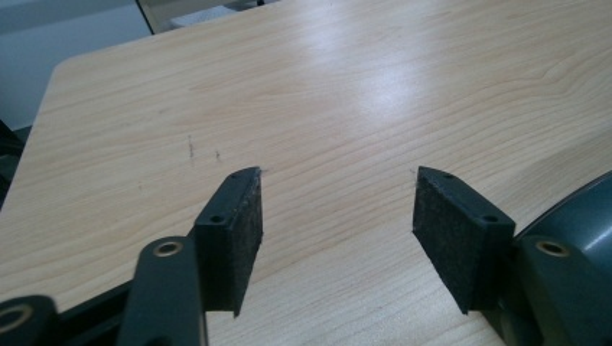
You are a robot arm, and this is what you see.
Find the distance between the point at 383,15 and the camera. The point at 383,15 lies at roughly 40.3 centimetres from the camera.
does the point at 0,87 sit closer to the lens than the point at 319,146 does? No.
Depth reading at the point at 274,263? The distance from the camera to the point at 274,263 is 18.7 centimetres.
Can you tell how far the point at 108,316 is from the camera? The camera depth at the point at 108,316 is 6.2 centimetres.
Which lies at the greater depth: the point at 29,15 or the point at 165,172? As for the point at 29,15 and the point at 165,172, the farther away is the point at 29,15.
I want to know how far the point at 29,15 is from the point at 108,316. The real-world distance between the point at 29,15 and the point at 108,316 is approximately 146.3 centimetres.
